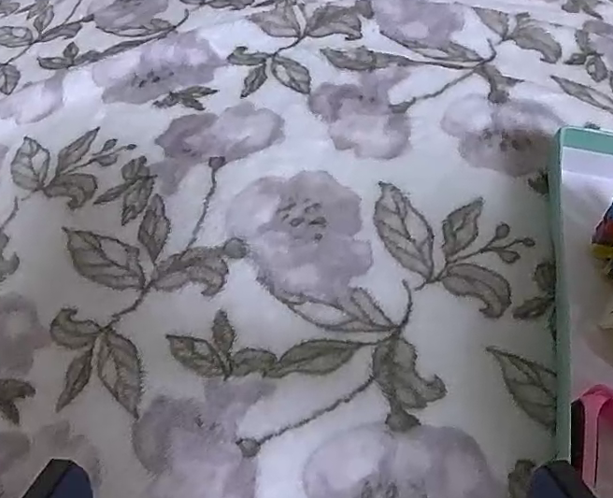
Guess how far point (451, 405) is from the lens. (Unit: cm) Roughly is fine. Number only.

22

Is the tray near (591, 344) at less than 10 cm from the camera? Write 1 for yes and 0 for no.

0

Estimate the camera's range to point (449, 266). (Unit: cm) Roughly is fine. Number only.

25

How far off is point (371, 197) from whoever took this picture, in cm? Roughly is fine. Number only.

28

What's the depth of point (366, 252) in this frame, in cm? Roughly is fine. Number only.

26

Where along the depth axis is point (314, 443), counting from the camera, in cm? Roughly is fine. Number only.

21

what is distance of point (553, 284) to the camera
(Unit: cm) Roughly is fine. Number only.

25

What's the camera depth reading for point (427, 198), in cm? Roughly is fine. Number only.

28

